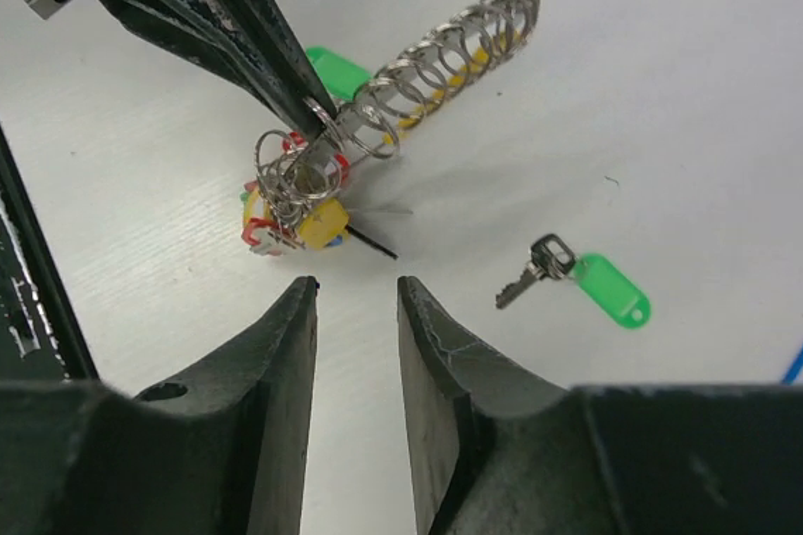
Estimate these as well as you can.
The green-tagged key near x=610, y=289 has a width of 2.1 cm.
The longest visible dimension of the green-tagged key near x=610, y=289 is 4.9 cm.
